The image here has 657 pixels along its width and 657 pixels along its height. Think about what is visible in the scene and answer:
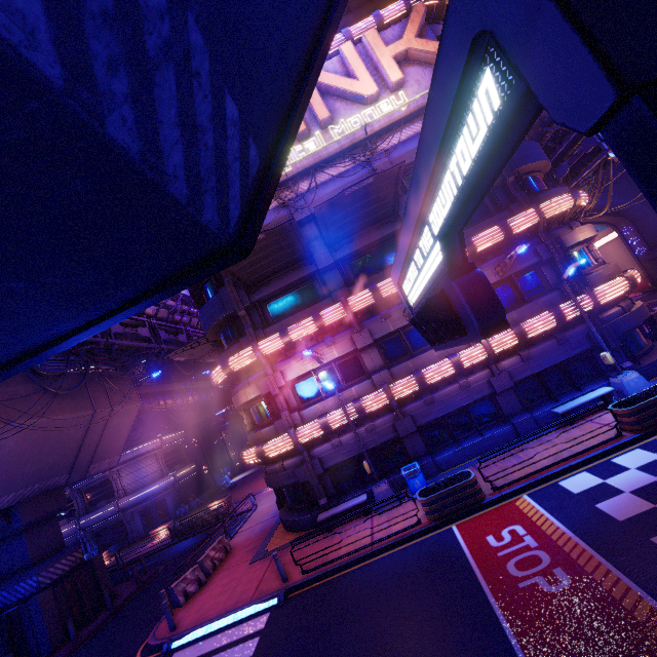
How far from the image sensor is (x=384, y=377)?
640 inches

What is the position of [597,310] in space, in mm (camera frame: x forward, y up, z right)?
(15055, 823, 12350)

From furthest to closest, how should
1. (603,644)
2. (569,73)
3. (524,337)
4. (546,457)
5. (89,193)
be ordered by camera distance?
(524,337) → (546,457) → (603,644) → (89,193) → (569,73)

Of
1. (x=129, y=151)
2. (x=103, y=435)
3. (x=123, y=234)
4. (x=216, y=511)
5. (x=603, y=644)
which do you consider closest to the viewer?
(x=129, y=151)

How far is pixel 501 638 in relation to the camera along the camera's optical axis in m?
6.68

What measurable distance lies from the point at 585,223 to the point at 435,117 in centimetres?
5162

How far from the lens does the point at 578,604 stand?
21.7ft

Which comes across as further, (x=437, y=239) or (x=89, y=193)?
(x=437, y=239)

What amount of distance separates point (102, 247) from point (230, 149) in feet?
3.47

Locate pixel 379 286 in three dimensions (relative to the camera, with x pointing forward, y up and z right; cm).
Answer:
(1612, 204, 249)

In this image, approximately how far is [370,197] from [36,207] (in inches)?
572

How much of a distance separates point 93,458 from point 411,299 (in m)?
25.8

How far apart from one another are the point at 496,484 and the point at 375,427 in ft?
18.5

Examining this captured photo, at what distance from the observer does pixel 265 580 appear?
43.4ft

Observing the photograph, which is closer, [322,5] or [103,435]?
[322,5]

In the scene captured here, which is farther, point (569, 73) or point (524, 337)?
point (524, 337)

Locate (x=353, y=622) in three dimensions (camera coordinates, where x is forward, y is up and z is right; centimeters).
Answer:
(900, -806, 69)

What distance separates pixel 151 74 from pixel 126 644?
67.2ft

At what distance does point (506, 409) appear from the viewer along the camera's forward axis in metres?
15.9

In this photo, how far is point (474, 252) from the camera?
15812mm

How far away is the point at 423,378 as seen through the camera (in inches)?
600

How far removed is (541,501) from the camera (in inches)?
408

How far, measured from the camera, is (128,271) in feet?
8.00
